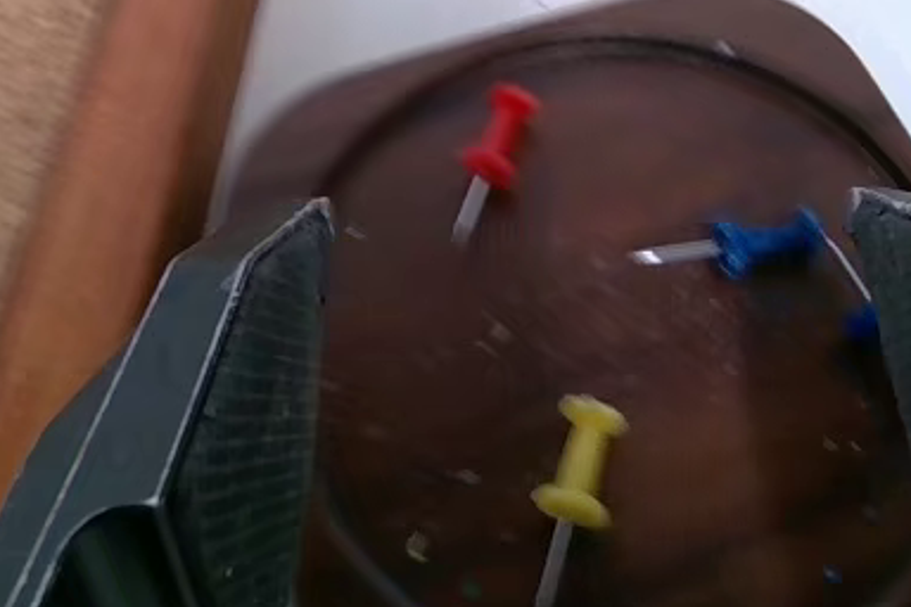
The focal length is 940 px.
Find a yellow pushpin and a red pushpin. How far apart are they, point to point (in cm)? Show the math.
Yellow pushpin: at (568, 499), depth ≈ 10.8 cm
Red pushpin: at (489, 160), depth ≈ 13.0 cm
Offset in the image plane ≈ 4.1 cm
Depth offset = 13.0 - 10.8 = 2.2 cm
Total distance = √(offset in the image plane² + depth offset²) = √(4.1² + 2.2²) = 4.7 cm
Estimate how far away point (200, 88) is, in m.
0.134
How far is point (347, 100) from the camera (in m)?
0.137
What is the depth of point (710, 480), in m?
0.110
